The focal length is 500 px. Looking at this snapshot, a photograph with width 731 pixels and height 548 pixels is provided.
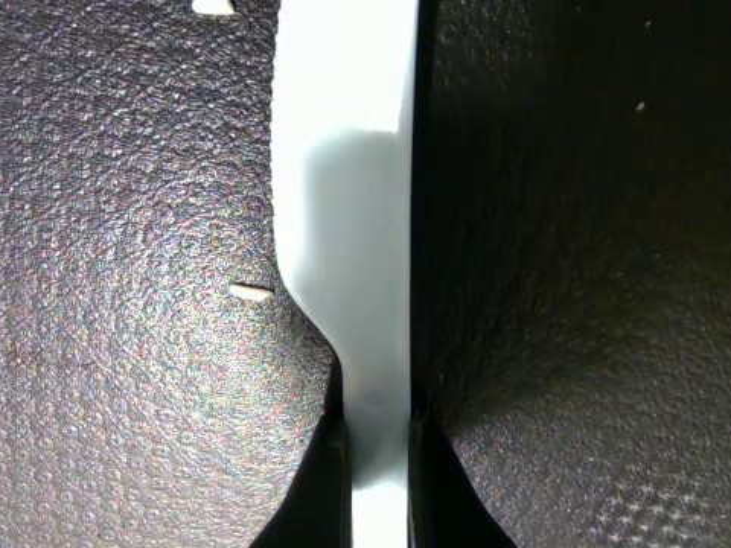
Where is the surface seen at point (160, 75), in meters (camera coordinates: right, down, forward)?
(-0.031, -0.030, 0.076)

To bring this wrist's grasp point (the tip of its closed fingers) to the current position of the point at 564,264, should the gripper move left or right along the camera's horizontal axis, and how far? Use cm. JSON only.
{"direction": "right", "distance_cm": 3.1}

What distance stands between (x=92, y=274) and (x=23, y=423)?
0.130 ft

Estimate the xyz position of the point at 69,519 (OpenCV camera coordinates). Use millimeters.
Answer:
(-66, 55, 112)

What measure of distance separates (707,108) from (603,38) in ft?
0.065

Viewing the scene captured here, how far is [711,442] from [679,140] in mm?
61

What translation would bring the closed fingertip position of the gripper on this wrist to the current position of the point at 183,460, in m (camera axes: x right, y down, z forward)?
(-0.041, 0.004, 0.009)

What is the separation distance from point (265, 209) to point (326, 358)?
0.096 ft

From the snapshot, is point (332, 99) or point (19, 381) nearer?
point (332, 99)

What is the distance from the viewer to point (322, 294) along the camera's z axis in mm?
86

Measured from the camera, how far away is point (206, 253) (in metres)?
0.086

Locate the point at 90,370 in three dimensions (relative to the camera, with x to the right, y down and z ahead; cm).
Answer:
(-5.3, 1.9, 9.7)

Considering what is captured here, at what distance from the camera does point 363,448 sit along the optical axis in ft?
0.302

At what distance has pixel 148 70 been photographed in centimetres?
7.6

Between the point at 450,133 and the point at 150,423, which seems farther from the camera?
the point at 150,423

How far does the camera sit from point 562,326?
0.288ft

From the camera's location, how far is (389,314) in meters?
0.087

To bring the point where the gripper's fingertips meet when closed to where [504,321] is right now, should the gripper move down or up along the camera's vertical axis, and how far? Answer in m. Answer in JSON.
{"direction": "up", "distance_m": 0.026}

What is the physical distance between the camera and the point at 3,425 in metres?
0.103

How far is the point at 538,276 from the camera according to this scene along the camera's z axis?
0.277 ft

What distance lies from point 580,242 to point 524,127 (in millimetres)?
22

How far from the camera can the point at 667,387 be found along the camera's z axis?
9.1 cm

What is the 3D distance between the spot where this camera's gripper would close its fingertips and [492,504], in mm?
29
